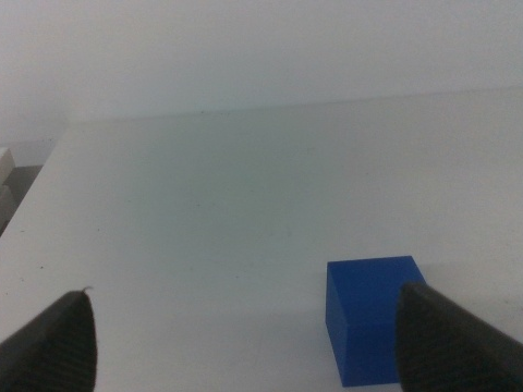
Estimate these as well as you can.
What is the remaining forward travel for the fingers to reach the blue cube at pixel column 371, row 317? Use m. 0.114
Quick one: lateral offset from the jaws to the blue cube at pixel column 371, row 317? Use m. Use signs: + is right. 0.069
